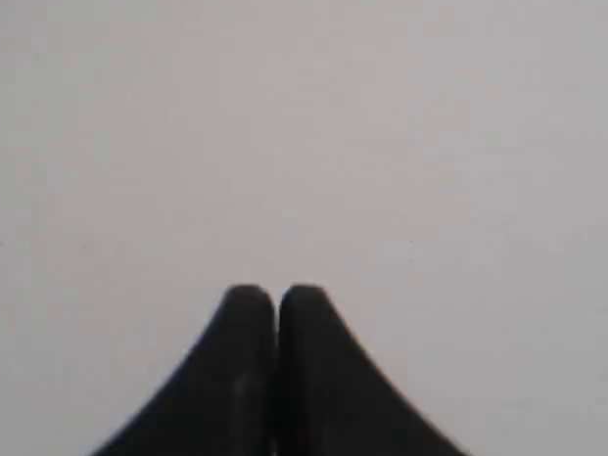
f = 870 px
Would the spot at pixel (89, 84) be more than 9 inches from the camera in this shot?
Yep
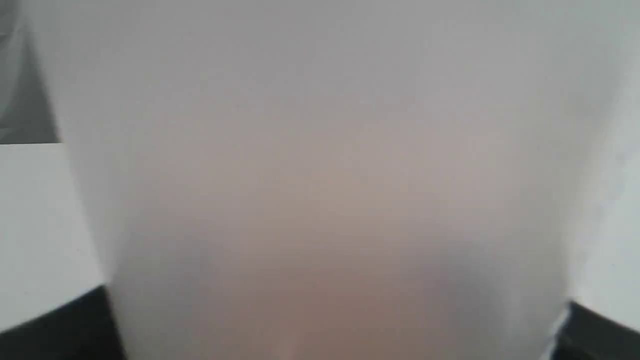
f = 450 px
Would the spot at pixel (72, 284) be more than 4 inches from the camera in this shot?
Yep
